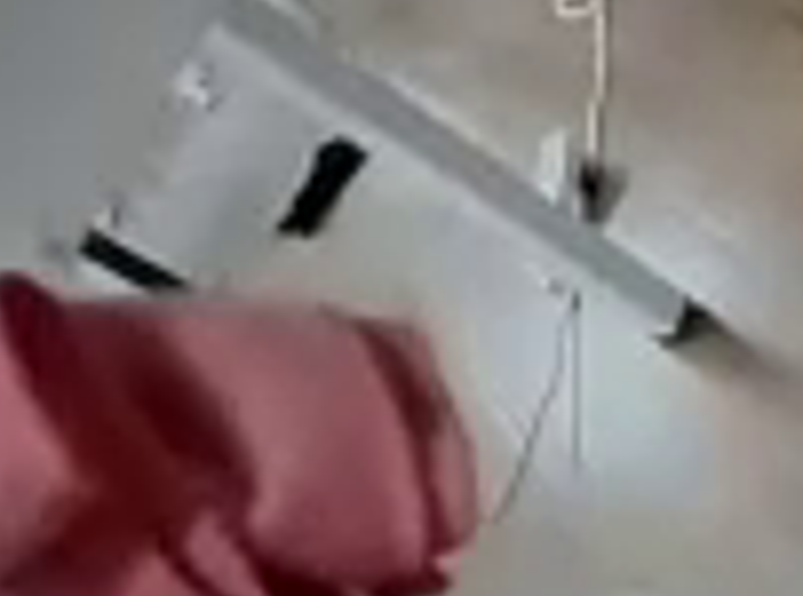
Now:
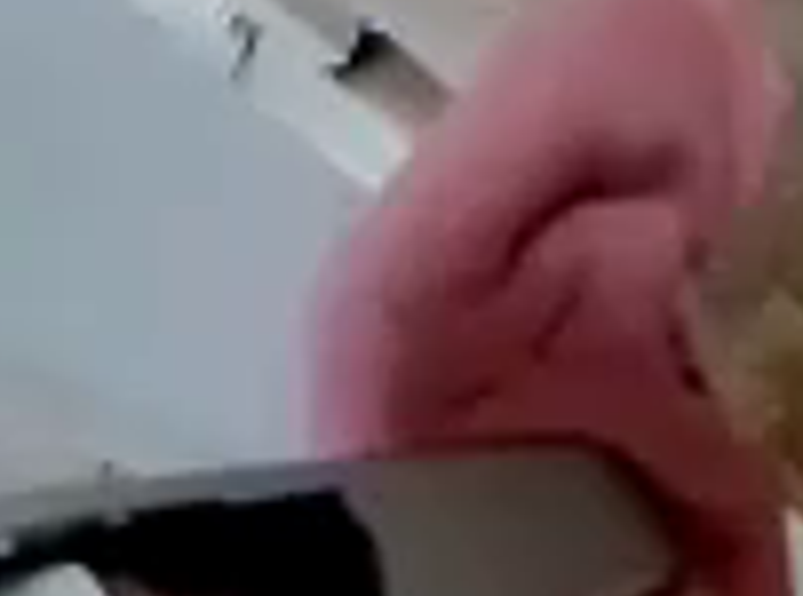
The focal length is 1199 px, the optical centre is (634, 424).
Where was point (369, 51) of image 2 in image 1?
[694, 324]
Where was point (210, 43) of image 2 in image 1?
[534, 296]
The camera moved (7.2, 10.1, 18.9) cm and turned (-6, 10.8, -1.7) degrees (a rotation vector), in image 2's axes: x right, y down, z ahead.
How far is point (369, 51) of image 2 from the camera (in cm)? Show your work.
Match in image 1: (694, 324)
Lens distortion: too large to triangulate
Estimated depth ~ 106.5 cm
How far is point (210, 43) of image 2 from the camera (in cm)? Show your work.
Match in image 1: (534, 296)
Lens distortion: too large to triangulate
Estimated depth ~ 130.0 cm
